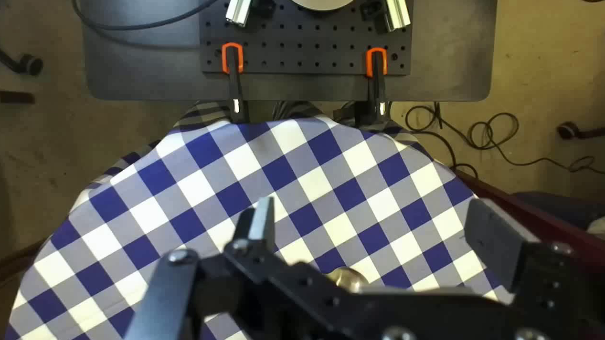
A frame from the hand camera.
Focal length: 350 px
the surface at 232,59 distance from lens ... 18.7 inches
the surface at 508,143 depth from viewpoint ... 54.5 inches
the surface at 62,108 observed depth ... 46.9 inches
